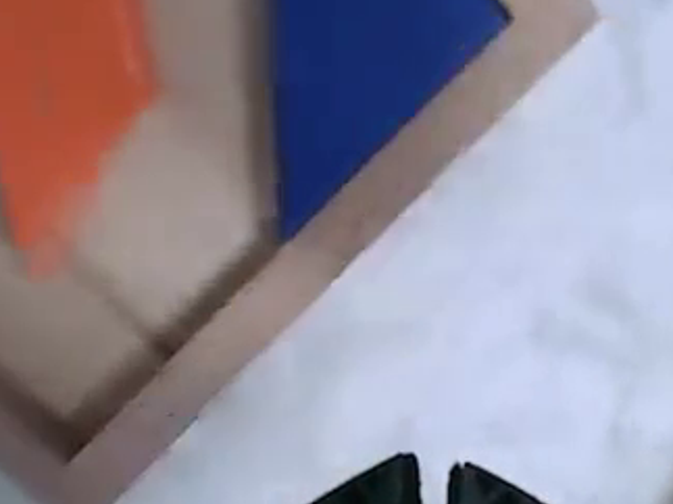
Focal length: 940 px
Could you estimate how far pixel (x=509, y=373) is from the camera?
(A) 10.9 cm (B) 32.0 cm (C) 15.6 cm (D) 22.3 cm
C
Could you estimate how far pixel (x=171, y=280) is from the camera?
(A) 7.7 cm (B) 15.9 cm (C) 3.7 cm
B
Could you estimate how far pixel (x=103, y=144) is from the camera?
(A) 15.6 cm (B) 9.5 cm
A
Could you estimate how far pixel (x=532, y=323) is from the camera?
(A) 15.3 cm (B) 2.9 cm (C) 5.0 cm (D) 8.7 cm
A
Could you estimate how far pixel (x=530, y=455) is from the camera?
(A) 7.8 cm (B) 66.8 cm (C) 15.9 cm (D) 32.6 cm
C
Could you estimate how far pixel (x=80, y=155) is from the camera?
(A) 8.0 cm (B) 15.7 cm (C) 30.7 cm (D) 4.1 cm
B
